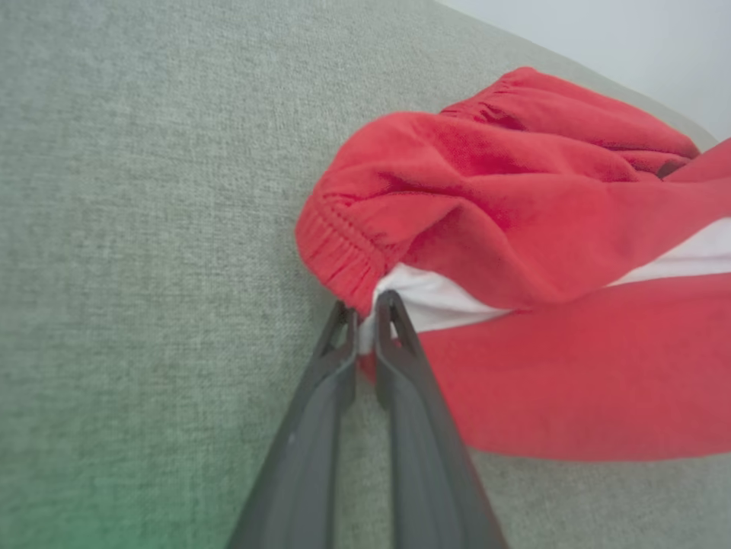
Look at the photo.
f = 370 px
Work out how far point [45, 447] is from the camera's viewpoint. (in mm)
70 mm
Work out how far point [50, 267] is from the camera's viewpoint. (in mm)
84 mm
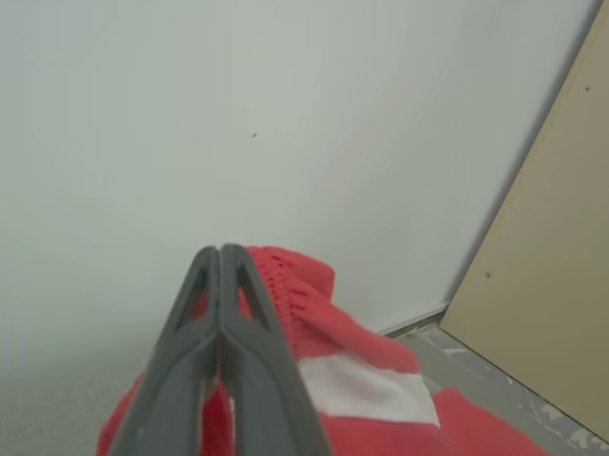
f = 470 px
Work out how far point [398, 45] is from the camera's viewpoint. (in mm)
731 mm
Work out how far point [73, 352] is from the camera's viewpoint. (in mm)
544 mm
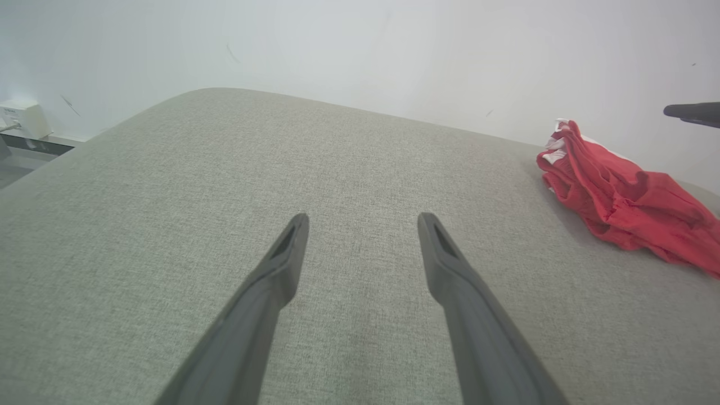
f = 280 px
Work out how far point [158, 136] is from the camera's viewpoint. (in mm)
297 mm
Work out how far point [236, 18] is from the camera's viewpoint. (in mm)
535 mm
